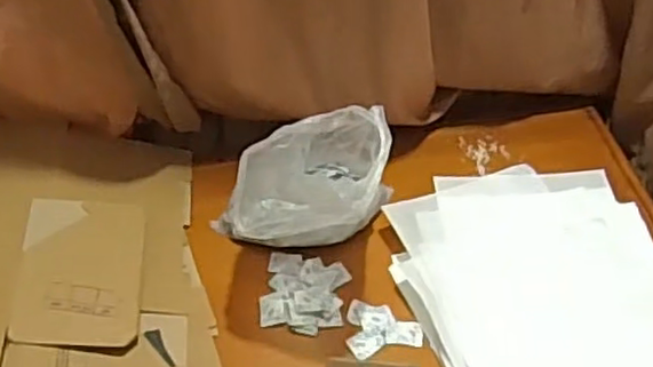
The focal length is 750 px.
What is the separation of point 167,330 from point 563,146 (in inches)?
22.49

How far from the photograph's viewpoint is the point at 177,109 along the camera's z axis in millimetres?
914

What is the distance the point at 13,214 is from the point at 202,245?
0.23 metres

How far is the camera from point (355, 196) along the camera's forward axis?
66.8 centimetres

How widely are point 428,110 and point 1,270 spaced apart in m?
0.57

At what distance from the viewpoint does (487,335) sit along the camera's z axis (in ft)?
2.76

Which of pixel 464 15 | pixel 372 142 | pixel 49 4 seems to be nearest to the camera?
pixel 372 142

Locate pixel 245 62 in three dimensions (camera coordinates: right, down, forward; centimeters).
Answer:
(-9.6, -14.3, 86.9)

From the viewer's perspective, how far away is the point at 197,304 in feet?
2.84

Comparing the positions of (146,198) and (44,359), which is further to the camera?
(146,198)

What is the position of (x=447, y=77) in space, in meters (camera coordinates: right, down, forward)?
(0.153, -0.136, 0.962)

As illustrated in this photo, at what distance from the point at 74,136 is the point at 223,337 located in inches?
12.78

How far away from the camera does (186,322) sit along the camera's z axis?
33.26 inches

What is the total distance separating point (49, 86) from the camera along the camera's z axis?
2.844 feet

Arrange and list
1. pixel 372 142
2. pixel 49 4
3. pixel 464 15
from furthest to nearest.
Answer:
1. pixel 464 15
2. pixel 49 4
3. pixel 372 142

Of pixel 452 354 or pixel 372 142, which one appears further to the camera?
pixel 452 354

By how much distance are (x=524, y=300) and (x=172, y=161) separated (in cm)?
46.9

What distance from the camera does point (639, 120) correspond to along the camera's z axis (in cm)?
103.3

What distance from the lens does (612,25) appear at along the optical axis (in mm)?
981

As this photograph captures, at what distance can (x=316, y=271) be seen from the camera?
2.952 ft

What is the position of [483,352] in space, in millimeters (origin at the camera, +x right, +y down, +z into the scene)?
(164, 179, 826)

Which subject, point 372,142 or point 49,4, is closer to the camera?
point 372,142

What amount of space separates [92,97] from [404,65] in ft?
1.25
